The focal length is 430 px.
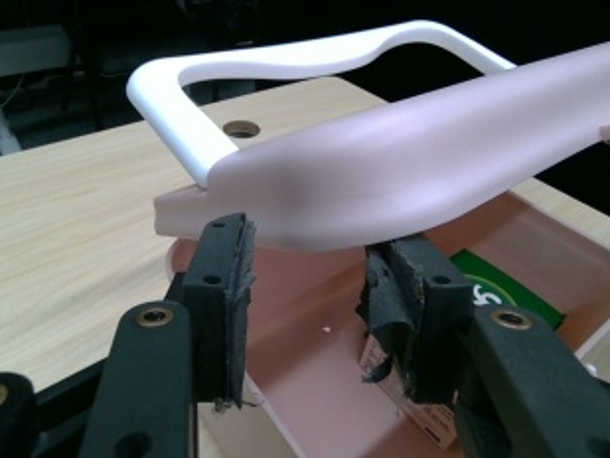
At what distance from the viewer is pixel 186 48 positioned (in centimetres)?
129.5

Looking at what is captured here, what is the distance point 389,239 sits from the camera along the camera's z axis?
9.5 centimetres

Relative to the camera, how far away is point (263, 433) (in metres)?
0.170

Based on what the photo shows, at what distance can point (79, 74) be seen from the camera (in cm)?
169.0

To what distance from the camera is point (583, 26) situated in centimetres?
76.9

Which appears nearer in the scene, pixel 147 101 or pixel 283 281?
pixel 147 101

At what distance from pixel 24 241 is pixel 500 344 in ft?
1.335

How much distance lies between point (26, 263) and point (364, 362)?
0.288 m

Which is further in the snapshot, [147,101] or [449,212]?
[147,101]

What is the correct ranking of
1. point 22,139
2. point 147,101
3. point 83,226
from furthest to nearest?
1. point 22,139
2. point 83,226
3. point 147,101

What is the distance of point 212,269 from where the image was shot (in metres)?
0.078

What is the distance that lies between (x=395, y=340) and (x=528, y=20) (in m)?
0.939

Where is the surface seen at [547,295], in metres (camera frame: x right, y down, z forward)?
(0.156, 0.043, 0.288)

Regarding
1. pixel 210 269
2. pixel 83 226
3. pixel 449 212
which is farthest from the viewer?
pixel 83 226

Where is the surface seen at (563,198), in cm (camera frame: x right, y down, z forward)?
(30.0, -3.6, 52.1)

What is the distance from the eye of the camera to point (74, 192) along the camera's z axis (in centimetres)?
42.2

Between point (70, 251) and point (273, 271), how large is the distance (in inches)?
7.82

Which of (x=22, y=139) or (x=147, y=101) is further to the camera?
(x=22, y=139)

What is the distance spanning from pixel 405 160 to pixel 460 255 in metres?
0.233

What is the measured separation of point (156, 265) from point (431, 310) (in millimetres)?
324

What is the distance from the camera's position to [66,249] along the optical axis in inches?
14.26

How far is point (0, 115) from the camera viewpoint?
1.397 meters

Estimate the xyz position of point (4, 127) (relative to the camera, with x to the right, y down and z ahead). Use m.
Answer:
(-1.061, -0.359, 1.426)
